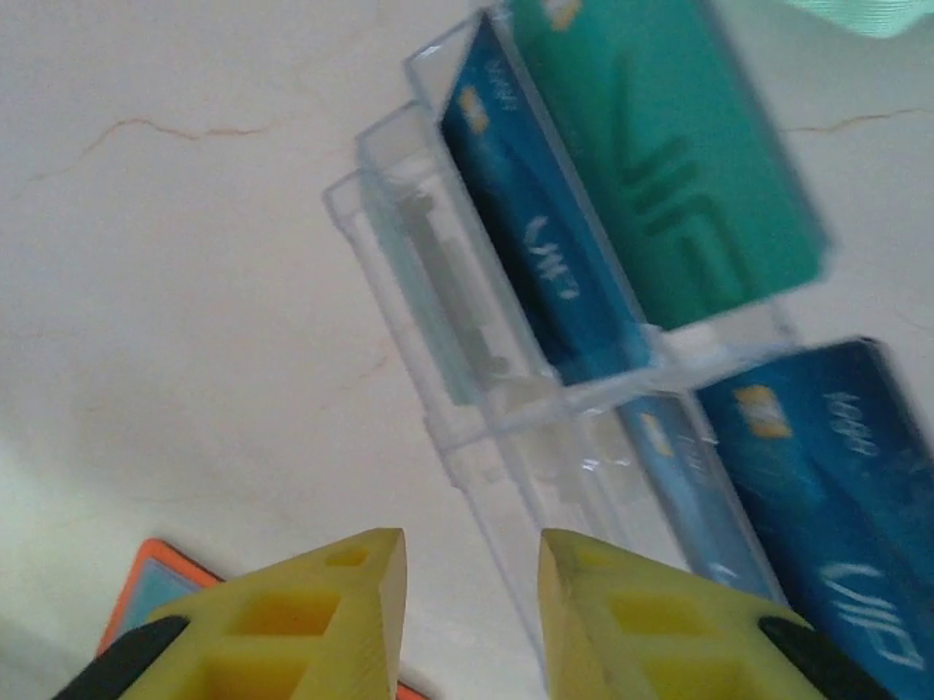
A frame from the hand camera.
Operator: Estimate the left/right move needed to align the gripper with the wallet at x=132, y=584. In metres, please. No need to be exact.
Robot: left 0.15
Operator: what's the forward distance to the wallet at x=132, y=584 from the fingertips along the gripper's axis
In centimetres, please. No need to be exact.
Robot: 11
